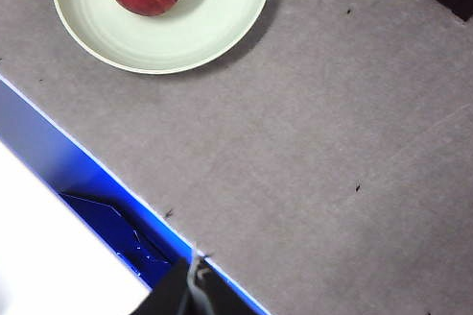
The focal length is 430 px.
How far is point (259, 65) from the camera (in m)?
0.396
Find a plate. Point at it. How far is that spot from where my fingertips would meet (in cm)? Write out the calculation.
Where the fingertips would meet: pixel (193, 269), depth ≈ 13.4 cm
Plate: pixel (221, 2), depth ≈ 40.2 cm
Forward = object depth − fingertip depth = 40.2 − 13.4 = 26.8 cm
Right of the fingertips ≈ 2.5 cm
Down from the fingertips ≈ -19.6 cm
Total distance = √(forward² + right² + down²) = √(26.8² + 2.5² + (-19.6)²) = 33.3 cm
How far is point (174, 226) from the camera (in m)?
0.371
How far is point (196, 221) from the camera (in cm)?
37.1
